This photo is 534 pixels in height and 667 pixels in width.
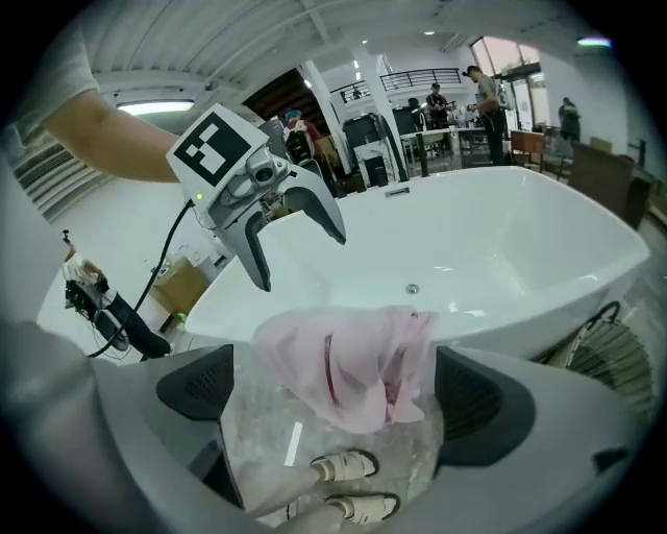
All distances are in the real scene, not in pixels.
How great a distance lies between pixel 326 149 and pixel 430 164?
180.5 centimetres

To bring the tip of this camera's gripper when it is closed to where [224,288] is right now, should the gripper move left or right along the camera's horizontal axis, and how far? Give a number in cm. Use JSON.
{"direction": "left", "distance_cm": 38.1}

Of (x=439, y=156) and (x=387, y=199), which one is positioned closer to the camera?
(x=387, y=199)

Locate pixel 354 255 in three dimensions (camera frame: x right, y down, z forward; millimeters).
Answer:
(137, -93, 828)

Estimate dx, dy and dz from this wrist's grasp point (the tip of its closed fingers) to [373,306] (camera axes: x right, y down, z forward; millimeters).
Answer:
(242, 124, 697)

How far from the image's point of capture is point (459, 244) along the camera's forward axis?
662mm

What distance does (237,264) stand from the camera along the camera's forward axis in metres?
0.59

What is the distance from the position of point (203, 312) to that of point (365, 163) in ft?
8.24

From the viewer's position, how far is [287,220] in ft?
2.59

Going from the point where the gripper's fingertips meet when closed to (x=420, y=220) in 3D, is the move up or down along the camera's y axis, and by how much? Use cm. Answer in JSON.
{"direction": "up", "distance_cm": 29.4}

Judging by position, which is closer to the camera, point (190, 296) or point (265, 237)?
point (265, 237)

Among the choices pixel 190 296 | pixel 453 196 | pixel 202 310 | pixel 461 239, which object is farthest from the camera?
pixel 190 296

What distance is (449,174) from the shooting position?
52.1 cm

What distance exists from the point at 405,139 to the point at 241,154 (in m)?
3.00

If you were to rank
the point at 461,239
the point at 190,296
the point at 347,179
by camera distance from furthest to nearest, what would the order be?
the point at 347,179 > the point at 190,296 > the point at 461,239

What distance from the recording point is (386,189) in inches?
24.43

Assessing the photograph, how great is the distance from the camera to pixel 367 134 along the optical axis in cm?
219.4

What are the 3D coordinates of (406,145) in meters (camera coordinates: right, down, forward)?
(1.291, -2.108, 2.039)

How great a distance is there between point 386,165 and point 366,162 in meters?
0.29

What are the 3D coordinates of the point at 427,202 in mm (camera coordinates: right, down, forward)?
(439, -310, 600)

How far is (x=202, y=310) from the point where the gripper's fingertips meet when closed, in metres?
0.53

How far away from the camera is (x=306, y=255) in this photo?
2.878ft

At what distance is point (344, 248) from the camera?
81.7 centimetres

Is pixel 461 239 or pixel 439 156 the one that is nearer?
pixel 461 239

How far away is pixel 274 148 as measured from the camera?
8.204 ft

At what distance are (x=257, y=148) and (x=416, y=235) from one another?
29.83 inches

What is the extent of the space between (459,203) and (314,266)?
0.81 meters
